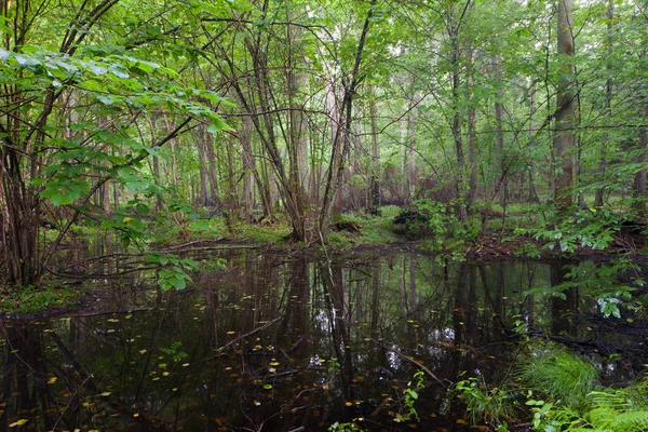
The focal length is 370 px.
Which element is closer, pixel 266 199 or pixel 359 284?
pixel 359 284

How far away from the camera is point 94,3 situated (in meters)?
4.92

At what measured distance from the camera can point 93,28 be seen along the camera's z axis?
5.26 m

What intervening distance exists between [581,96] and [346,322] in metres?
7.41

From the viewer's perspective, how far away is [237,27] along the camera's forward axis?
634 centimetres

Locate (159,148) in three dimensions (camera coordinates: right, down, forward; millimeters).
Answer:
(-1400, -574, 3121)

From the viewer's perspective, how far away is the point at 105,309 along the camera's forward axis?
5707 mm

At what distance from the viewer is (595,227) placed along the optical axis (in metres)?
3.88

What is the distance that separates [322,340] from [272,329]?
2.51ft

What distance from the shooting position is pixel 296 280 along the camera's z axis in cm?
799

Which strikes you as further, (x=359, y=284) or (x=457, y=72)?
(x=457, y=72)

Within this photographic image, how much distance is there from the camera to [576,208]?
454cm

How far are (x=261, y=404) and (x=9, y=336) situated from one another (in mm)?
3659

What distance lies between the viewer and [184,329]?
16.4 ft

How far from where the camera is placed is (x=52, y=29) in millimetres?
4375

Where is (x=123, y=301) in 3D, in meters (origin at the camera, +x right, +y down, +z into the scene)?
(-3.37, 1.45, 6.18)

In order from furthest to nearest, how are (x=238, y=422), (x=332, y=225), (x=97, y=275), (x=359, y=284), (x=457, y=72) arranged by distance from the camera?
1. (x=332, y=225)
2. (x=457, y=72)
3. (x=359, y=284)
4. (x=97, y=275)
5. (x=238, y=422)

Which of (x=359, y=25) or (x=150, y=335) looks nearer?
(x=150, y=335)

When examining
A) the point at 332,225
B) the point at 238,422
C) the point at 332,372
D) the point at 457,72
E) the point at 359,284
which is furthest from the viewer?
the point at 332,225

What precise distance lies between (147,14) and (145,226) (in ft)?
14.8

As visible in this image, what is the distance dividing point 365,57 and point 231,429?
7987mm

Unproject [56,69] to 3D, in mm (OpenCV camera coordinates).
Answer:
(-1557, -852, 2139)

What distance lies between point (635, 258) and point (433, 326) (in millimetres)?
6986
